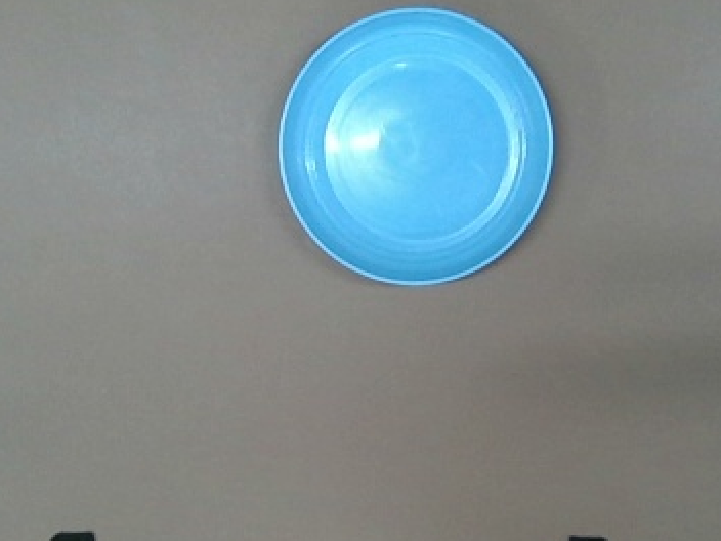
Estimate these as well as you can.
| the blue plate real width (millimeters) | 199 |
| the blue plate depth (from camera) (millimeters) | 591 |
